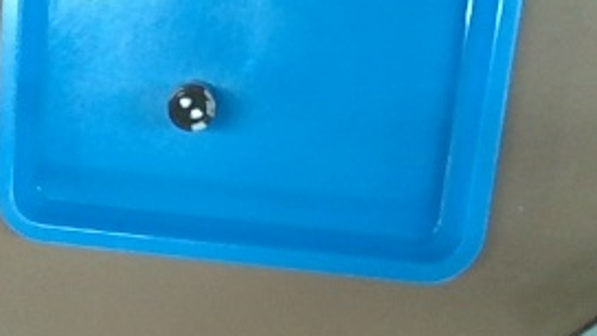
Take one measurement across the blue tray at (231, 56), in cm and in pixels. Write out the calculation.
True size ≈ 33.1 cm
Opposite edges: (3, 33), (507, 85)
Size in the image = √((507 − 3)² + (85 − 33)²) = 507 px
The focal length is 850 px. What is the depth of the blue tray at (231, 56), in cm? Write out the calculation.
Distance from the camera = focal length × true size ÷ size in the image = 850 × 33.1 ÷ 507 = 55.5 cm
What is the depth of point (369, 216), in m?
0.597
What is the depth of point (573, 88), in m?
0.575
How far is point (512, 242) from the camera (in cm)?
59.7
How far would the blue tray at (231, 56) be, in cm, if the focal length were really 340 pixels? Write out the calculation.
Distance from the camera = focal length × true size ÷ size in the image = 340 × 33.1 ÷ 507 = 22.2 cm
